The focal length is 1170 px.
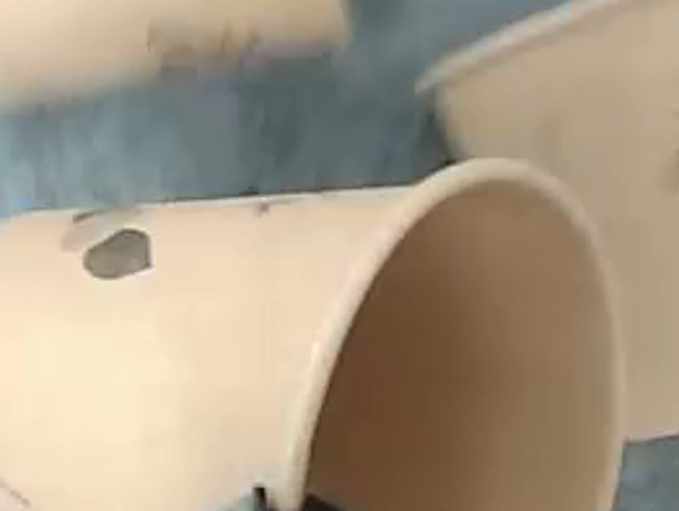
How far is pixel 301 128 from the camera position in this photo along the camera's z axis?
0.863 feet

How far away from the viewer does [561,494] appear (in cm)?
18.5

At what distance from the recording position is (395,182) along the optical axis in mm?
264

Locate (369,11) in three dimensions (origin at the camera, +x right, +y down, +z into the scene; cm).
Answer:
(0.7, -5.3, 26.5)

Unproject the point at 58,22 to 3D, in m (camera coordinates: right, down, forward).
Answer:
(-0.049, -0.040, 0.215)

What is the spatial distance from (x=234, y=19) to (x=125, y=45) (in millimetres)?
21

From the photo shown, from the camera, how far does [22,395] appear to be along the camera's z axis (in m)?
0.183

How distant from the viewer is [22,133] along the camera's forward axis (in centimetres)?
26.0

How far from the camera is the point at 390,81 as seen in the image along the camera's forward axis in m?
0.264

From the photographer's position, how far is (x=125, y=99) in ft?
0.859

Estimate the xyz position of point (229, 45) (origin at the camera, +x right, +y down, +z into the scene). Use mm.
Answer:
(-20, -38, 219)

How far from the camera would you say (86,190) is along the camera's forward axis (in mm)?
260

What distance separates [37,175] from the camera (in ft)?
0.852
